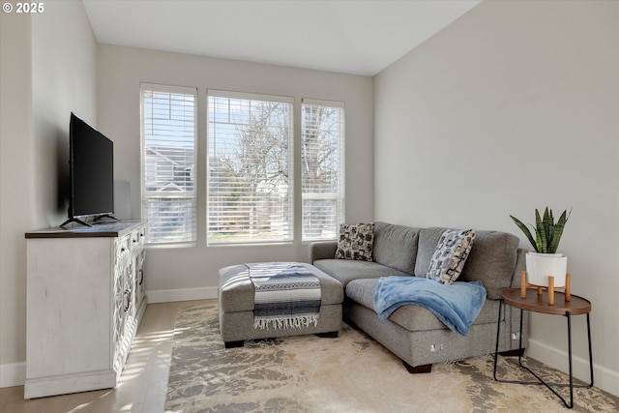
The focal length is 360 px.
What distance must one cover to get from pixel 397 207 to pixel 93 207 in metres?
3.10

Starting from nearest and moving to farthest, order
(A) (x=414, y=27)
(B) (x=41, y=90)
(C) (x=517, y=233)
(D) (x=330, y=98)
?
(B) (x=41, y=90) < (C) (x=517, y=233) < (A) (x=414, y=27) < (D) (x=330, y=98)

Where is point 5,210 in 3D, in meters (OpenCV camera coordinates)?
(-1.79, 0.02, 2.13)

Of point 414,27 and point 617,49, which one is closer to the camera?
point 617,49

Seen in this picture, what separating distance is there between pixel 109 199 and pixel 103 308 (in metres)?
1.37

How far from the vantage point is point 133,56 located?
393 centimetres

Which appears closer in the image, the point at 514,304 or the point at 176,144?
the point at 514,304

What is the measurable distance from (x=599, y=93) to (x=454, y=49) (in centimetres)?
147

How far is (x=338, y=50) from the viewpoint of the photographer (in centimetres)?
423

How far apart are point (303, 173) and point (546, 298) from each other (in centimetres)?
301

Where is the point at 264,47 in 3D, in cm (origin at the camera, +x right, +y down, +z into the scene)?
(-50, -177, 404)

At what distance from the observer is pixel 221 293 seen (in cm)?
272

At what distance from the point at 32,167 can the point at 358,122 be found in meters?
3.58

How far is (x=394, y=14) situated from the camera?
353 cm

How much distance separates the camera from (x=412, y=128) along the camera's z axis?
401cm

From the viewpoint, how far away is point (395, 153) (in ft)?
14.3

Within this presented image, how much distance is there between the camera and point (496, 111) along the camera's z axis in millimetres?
2908

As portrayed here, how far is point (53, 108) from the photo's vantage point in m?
2.54

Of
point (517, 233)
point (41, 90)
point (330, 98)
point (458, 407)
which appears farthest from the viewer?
point (330, 98)

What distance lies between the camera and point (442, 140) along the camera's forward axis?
11.6ft

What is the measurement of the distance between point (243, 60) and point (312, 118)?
1077 mm

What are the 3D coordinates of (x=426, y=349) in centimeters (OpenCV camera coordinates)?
(73, 90, 228)

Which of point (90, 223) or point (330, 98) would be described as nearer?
point (90, 223)
